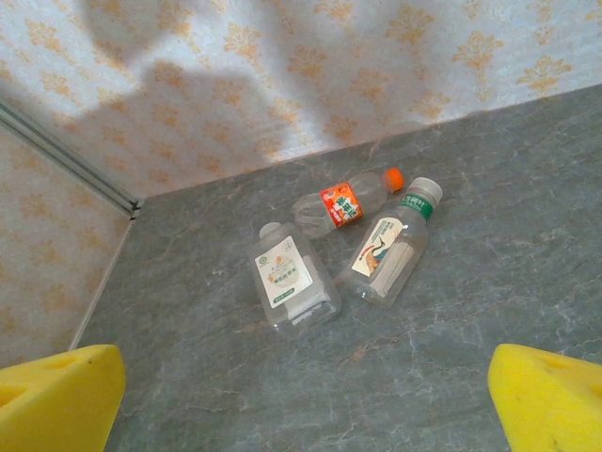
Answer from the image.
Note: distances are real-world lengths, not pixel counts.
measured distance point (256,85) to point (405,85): 22.2 cm
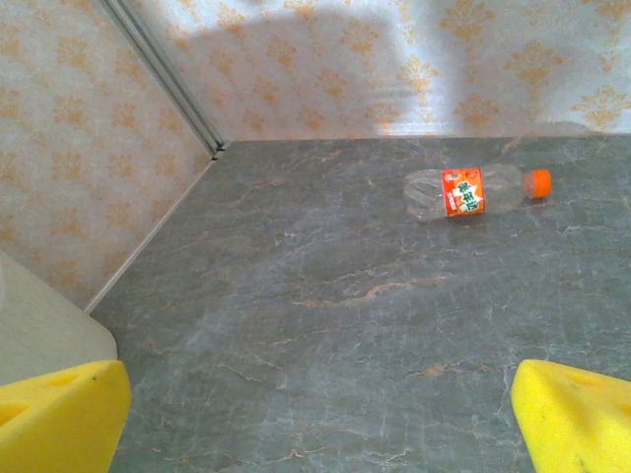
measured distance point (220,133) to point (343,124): 33.1 cm
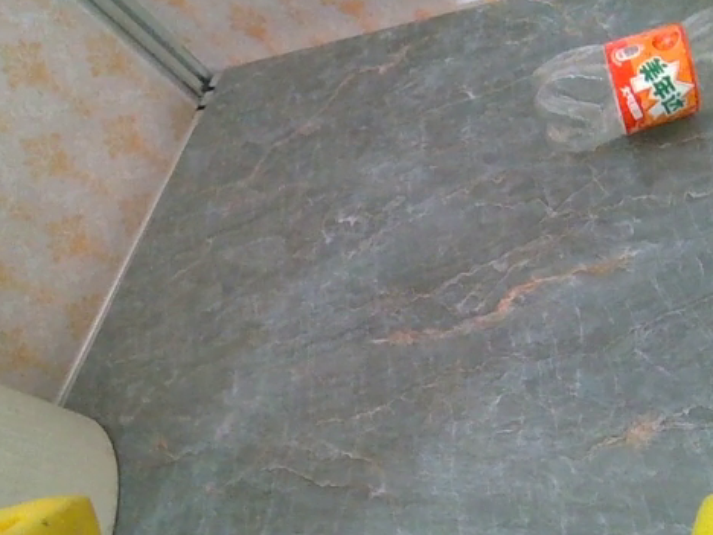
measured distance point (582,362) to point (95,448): 39.5 cm
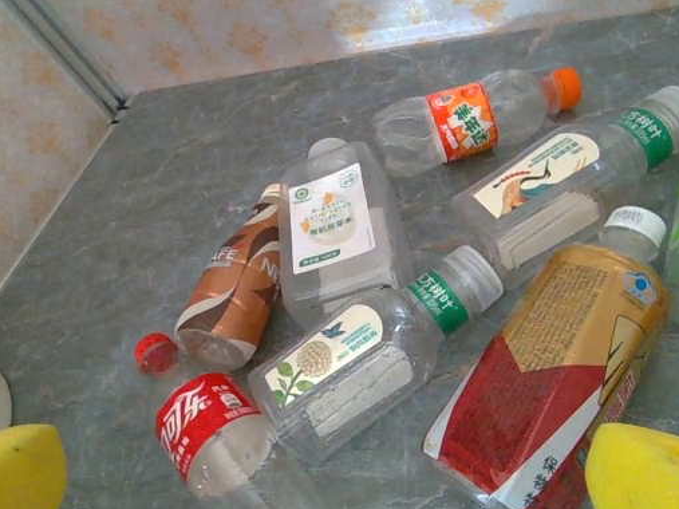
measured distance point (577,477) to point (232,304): 23.0 cm
